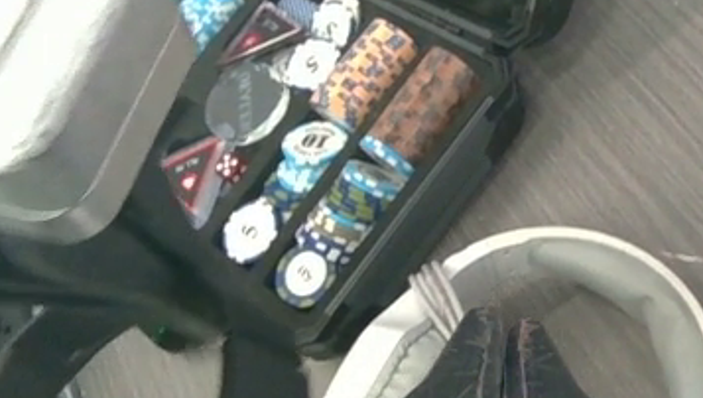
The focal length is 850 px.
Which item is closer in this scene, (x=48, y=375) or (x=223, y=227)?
(x=48, y=375)

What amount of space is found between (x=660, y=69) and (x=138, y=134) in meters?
0.440

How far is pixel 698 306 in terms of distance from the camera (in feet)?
1.300

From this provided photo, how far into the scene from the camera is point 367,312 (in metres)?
0.508

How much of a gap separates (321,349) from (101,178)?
0.381m

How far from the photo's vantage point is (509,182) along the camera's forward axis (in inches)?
20.76

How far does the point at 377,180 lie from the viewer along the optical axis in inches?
19.72

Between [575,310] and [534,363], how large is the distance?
0.374m

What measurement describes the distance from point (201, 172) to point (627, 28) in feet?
0.957

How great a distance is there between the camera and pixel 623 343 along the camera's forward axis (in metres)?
0.448

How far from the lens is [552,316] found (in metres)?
0.475

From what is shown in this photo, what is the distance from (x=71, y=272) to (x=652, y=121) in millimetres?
381

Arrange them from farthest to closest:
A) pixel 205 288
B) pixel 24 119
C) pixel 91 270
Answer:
pixel 205 288
pixel 91 270
pixel 24 119

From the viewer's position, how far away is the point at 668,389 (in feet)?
1.395

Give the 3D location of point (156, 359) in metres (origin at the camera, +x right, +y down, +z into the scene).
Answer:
(-0.126, 0.108, 0.601)

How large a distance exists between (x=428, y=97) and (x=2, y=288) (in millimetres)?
303

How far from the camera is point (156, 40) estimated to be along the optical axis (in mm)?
136

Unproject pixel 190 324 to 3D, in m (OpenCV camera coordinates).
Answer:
(-0.046, 0.037, 0.263)

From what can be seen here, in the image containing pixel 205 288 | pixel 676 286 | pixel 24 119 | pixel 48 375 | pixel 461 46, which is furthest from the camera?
pixel 461 46

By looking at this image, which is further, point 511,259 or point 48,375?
point 511,259

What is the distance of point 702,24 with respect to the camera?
50.9cm

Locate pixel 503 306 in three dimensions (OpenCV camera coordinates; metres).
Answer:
(0.090, 0.063, 0.494)
